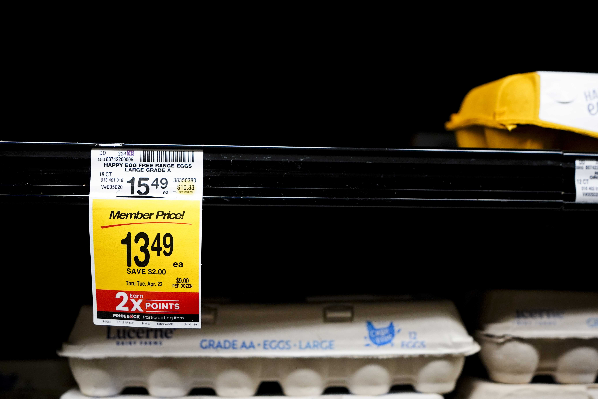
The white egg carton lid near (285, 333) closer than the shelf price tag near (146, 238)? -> no
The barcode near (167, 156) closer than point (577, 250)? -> yes
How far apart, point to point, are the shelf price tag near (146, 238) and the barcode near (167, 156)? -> 5.2 cm
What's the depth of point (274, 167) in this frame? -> 30.3 cm
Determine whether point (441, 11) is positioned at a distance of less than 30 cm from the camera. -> no
